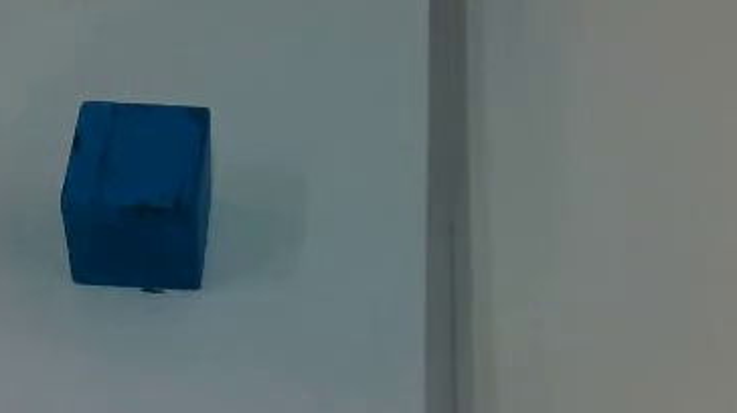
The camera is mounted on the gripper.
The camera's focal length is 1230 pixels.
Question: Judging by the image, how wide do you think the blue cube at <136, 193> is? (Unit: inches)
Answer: About 2.0 inches.

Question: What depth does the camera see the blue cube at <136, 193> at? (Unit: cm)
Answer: I'd say 42.4 centimetres.

